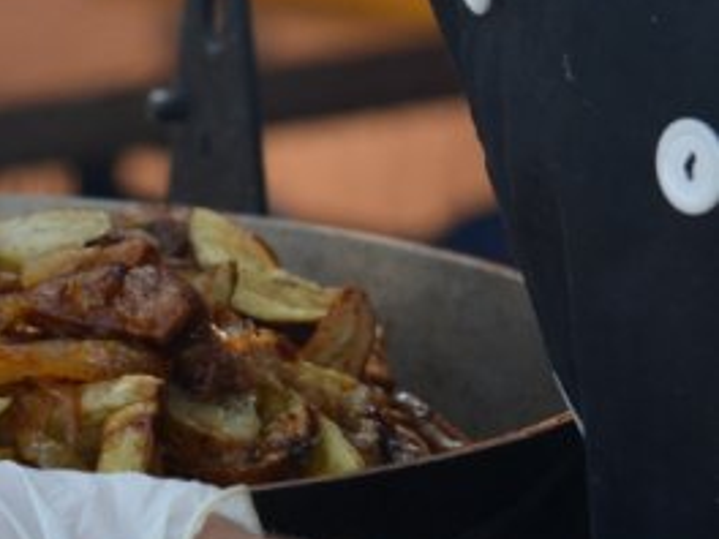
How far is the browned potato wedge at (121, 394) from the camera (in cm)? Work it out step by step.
Edge pixels: (79, 403), (163, 385)
True span ≈ 2.2 cm
Apparent span = √((163 - 79)² + (403 - 385)²) = 86 px
Focal length ≈ 5640 px
Depth = focal length · true span / apparent span = 5640 · 2.2 / 86 = 144.3 cm
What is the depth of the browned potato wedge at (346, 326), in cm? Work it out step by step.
Edge pixels: (365, 293), (320, 366)
True span ≈ 2.3 cm
Apparent span = √((365 - 320)² + (366 - 293)²) = 86 px
Depth = focal length · true span / apparent span = 5640 · 2.3 / 86 = 150.8 cm
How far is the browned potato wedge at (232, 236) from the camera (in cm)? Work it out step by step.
Edge pixels: (191, 241), (273, 250)
True span ≈ 2.3 cm
Apparent span = √((273 - 191)² + (250 - 241)²) = 82 px
Depth = focal length · true span / apparent span = 5640 · 2.3 / 82 = 158.2 cm
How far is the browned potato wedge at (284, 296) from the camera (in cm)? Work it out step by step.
Edge pixels: (234, 284), (328, 311)
True span ≈ 2.7 cm
Apparent span = √((328 - 234)² + (311 - 284)²) = 98 px
Depth = focal length · true span / apparent span = 5640 · 2.7 / 98 = 155.4 cm
